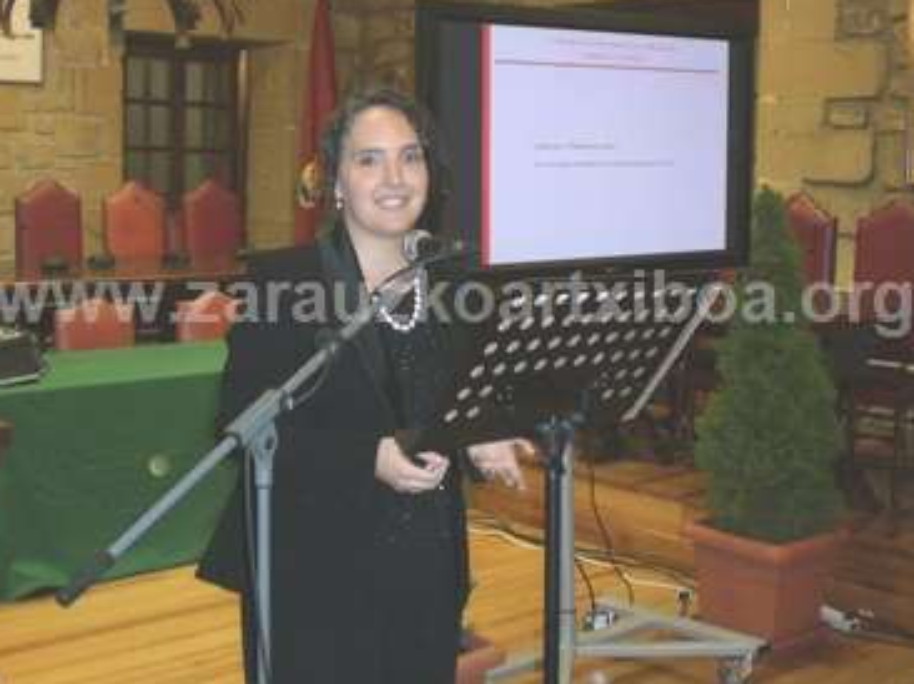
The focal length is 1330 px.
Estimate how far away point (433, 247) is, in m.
1.863
